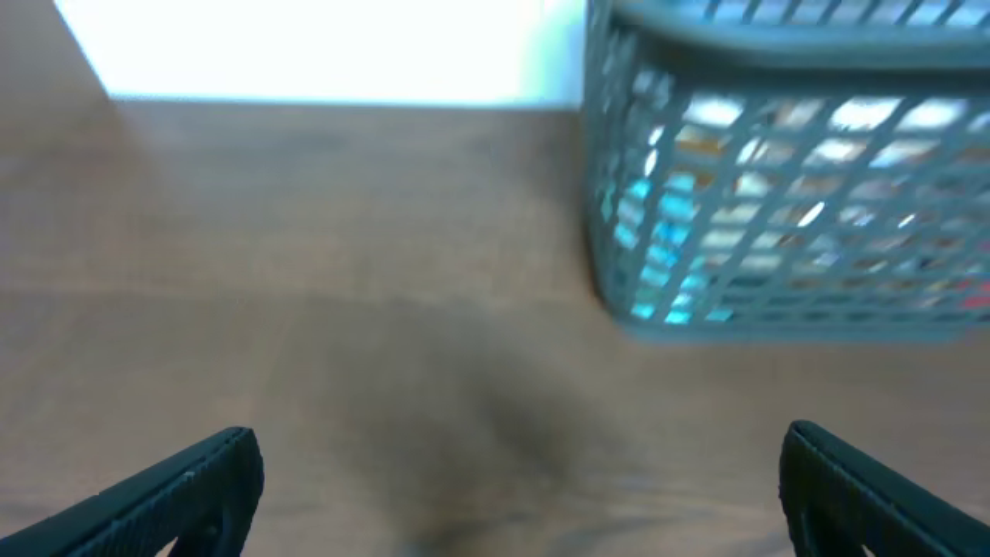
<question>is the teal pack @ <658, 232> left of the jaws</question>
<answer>no</answer>
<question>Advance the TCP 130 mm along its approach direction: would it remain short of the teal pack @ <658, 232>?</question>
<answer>yes</answer>
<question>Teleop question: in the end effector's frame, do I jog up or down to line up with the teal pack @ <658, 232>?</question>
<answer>down</answer>
